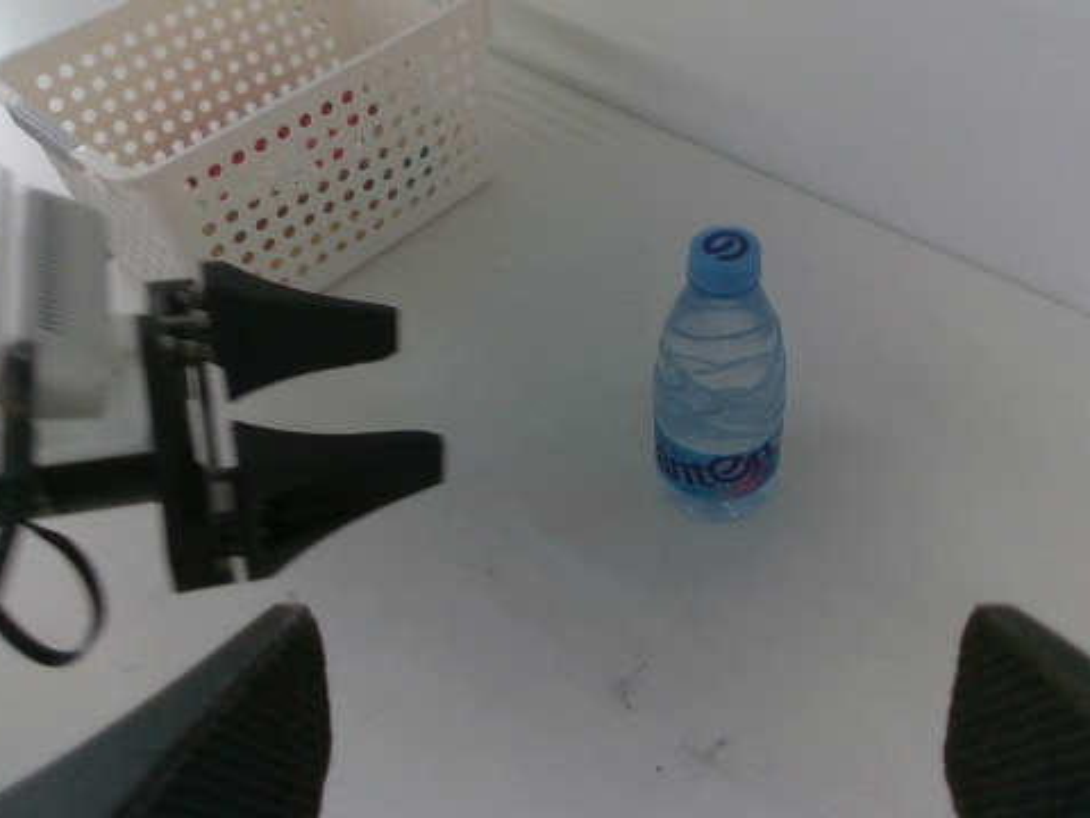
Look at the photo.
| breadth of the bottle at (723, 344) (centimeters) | 5.9 |
